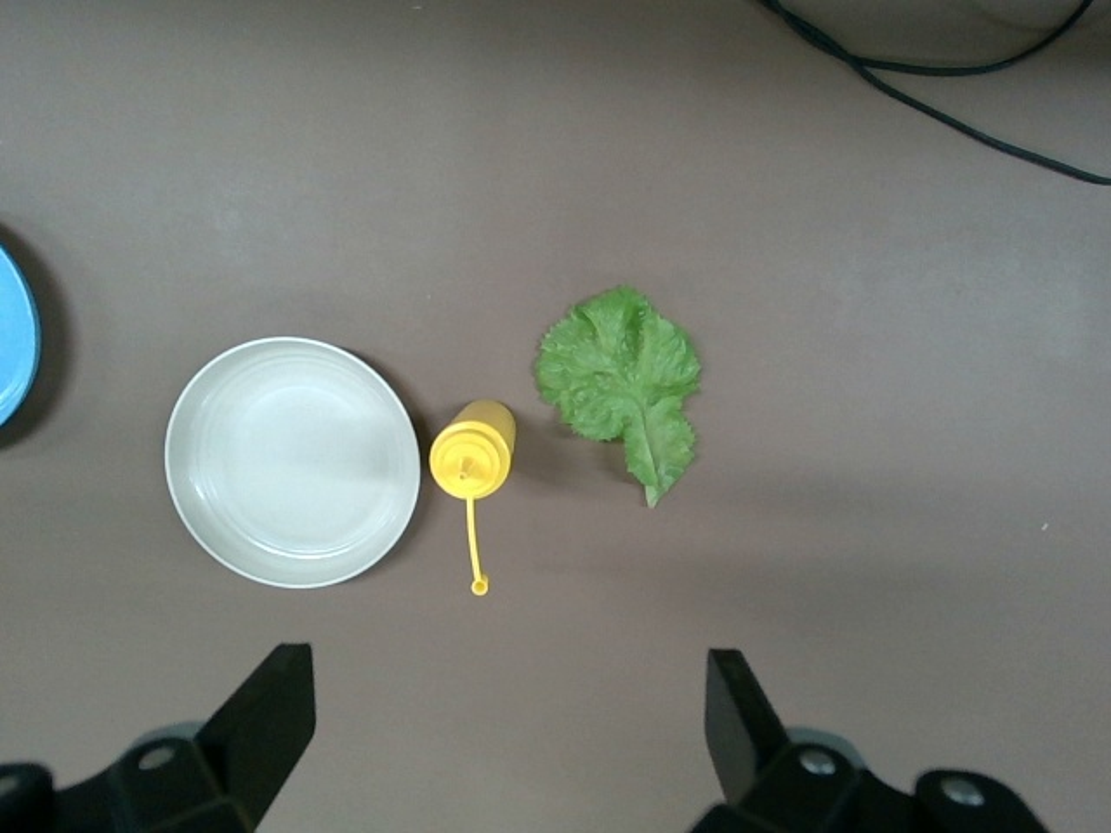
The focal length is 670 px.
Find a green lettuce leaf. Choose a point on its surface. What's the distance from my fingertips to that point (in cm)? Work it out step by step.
Where the fingertips would meet: at (515, 663), depth ≈ 16.4 cm
Green lettuce leaf: at (618, 368), depth ≈ 51.5 cm
Ahead = object depth - fingertip depth = 51.5 - 16.4 = 35.1 cm
Right of the fingertips ≈ 5.6 cm
Down from the fingertips ≈ -9.8 cm
Straight-line distance = √(ahead² + right² + down²) = √(35.1² + 5.6² + (-9.8)²) = 36.9 cm
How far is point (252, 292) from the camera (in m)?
0.525
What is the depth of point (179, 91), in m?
0.505
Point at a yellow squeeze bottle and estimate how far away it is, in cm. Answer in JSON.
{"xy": [473, 450], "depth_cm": 38.5}
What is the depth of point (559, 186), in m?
0.513
